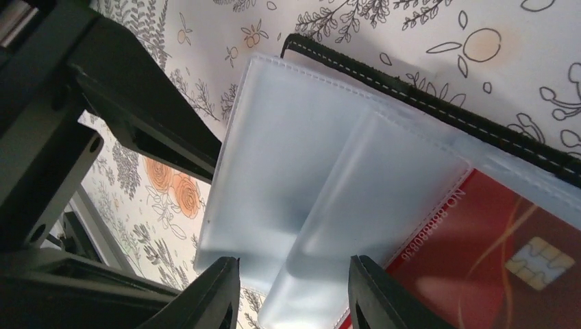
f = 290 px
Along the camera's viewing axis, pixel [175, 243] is 20.9 cm out.
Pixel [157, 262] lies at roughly 23.3 cm from the camera.
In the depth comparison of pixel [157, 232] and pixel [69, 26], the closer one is pixel [69, 26].
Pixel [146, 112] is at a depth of 9.0 cm.
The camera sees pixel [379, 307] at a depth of 6.6 cm.
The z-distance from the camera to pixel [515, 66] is 7.7 cm.
